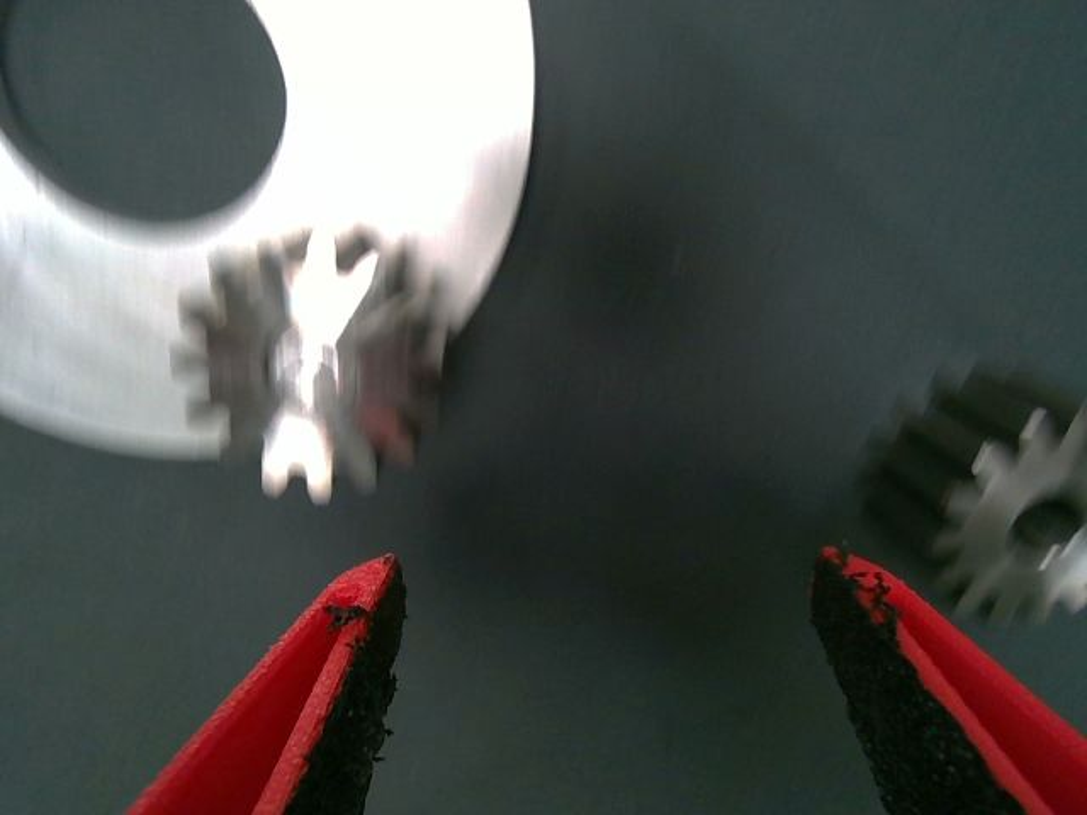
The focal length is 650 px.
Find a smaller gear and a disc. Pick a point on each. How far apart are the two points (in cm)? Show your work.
Smaller gear: at (979, 479), depth ≈ 13.4 cm
Disc: at (405, 136), depth ≈ 11.9 cm
Difference in the image plane ≈ 13.2 cm
Depth difference = 13.4 - 11.9 = 1.5 cm
Distance = √(difference in the image plane² + depth difference²) = √(13.2² + 1.5²) = 13.3 cm
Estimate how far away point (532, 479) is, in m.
0.150
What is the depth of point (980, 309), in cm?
14.7
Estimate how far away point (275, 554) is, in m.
0.150
